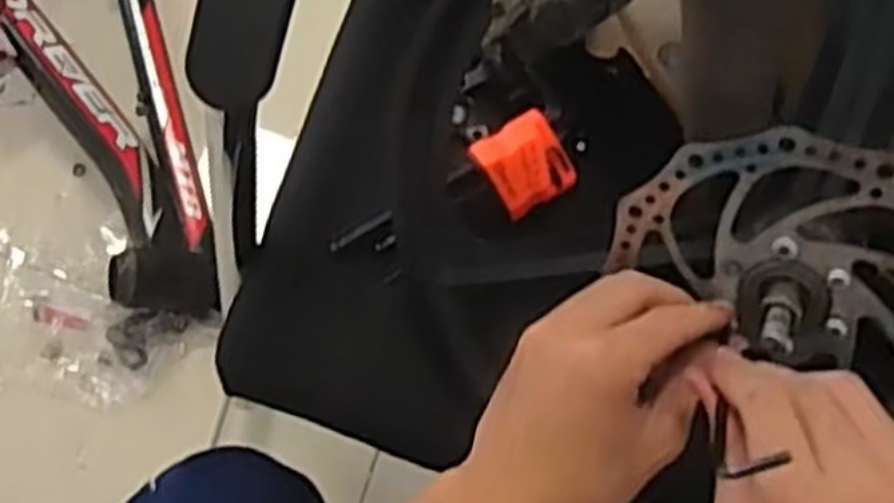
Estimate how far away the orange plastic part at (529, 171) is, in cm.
62.2
